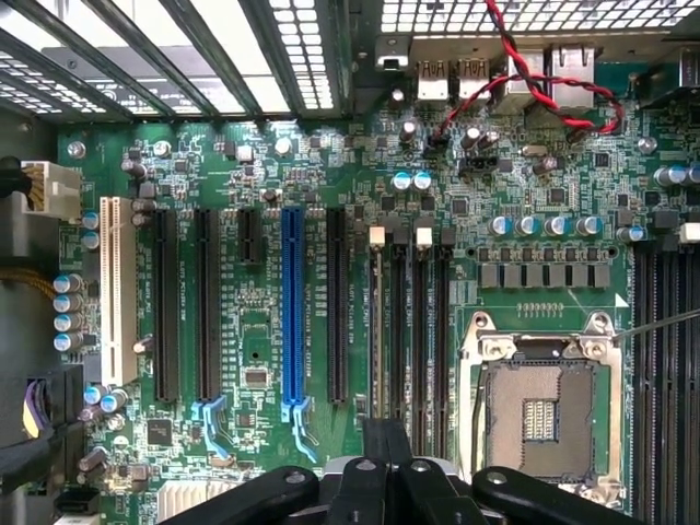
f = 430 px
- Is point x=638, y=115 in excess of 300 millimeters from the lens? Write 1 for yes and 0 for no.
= 0
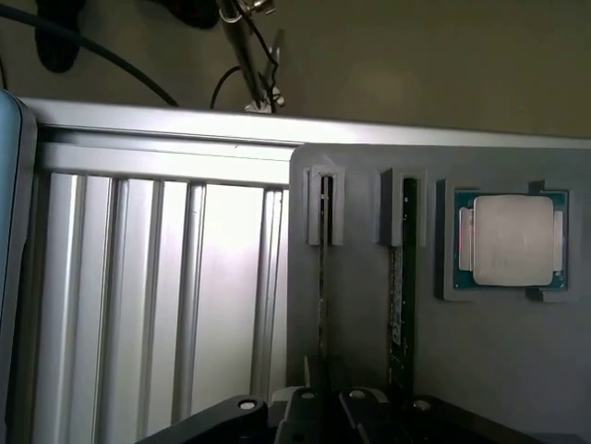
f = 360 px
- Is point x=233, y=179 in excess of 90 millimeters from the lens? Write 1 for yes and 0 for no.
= 1
